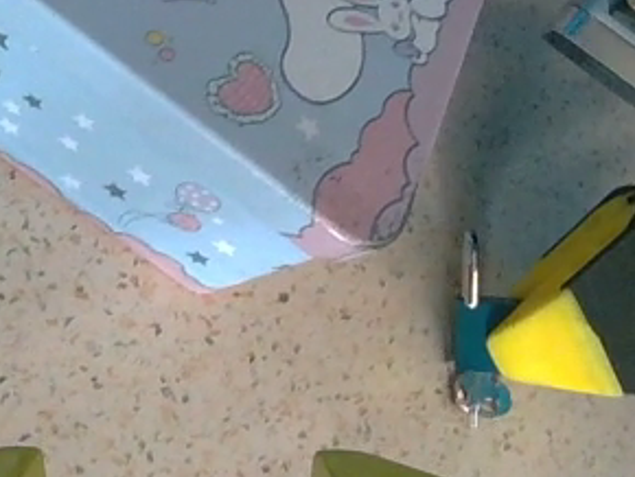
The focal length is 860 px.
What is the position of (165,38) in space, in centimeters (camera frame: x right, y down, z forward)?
(-3.2, -4.2, 17.6)

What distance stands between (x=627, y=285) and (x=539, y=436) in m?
0.084

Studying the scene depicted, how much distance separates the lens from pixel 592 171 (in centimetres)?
38.5

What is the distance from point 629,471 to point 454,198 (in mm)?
123

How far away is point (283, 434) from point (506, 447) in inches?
3.66

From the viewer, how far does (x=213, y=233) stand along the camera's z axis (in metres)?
0.213

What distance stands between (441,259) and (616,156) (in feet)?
0.411

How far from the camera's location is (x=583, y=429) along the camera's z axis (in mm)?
341

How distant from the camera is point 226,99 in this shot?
182 millimetres

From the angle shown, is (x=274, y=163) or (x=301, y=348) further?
(x=301, y=348)

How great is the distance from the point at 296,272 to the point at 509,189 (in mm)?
112

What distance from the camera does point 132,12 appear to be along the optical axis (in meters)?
0.172

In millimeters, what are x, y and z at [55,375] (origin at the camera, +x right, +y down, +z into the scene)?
(-69, 37, 221)

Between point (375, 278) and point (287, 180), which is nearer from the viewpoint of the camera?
point (287, 180)

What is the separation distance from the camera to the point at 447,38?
0.230 m

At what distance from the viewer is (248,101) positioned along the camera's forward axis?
18.5 cm

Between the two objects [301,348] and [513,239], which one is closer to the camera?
[301,348]

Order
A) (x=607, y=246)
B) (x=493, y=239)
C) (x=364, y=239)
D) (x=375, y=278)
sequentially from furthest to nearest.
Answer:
(x=493, y=239)
(x=375, y=278)
(x=607, y=246)
(x=364, y=239)

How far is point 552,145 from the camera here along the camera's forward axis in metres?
0.373

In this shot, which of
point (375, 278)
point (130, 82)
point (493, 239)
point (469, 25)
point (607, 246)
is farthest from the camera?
point (493, 239)

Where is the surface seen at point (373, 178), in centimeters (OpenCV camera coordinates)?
(1.2, -1.4, 20.1)

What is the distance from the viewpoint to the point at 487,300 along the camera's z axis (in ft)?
1.006

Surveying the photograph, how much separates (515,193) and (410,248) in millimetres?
64
